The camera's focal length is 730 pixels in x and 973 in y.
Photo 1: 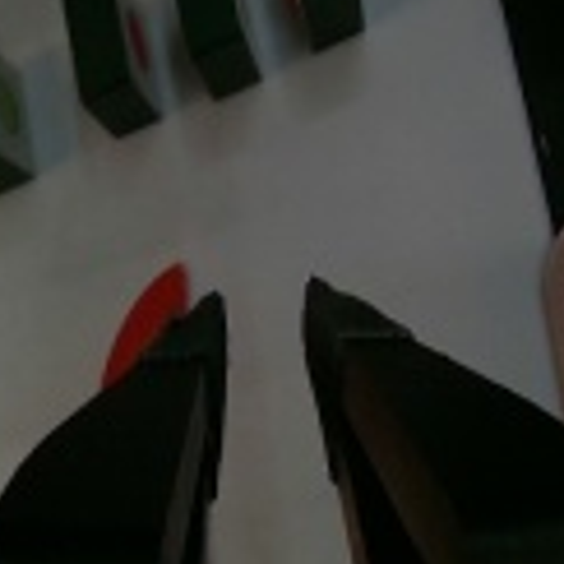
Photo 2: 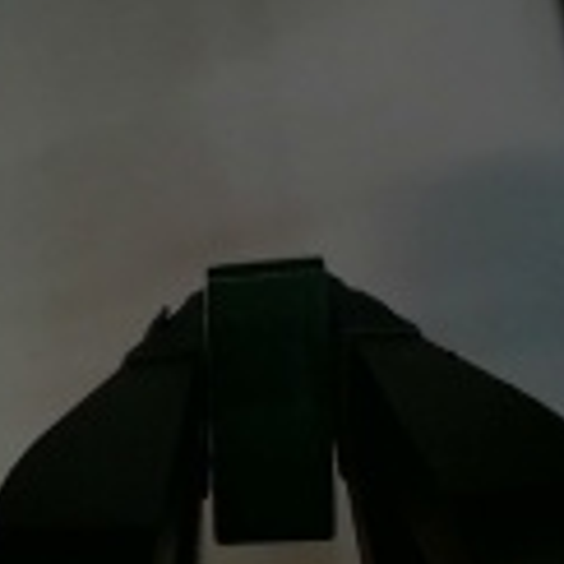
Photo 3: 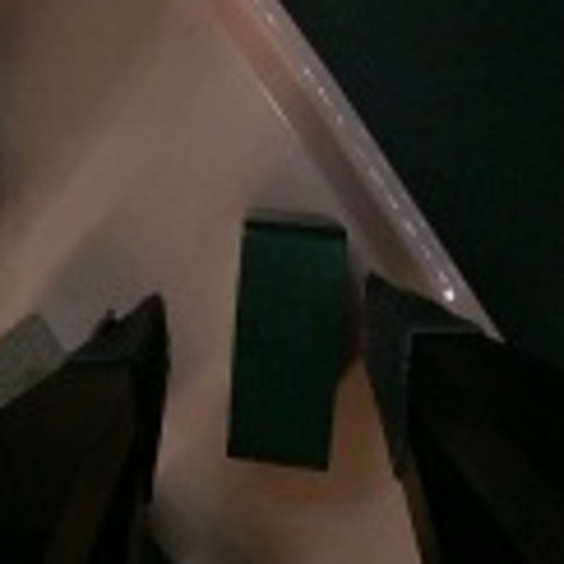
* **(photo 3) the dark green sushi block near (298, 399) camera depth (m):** 0.156
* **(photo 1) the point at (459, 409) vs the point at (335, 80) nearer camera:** point at (459, 409)
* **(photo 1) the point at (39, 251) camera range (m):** 0.284
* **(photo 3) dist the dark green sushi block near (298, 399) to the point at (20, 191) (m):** 0.079
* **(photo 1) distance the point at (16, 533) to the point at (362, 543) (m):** 0.060
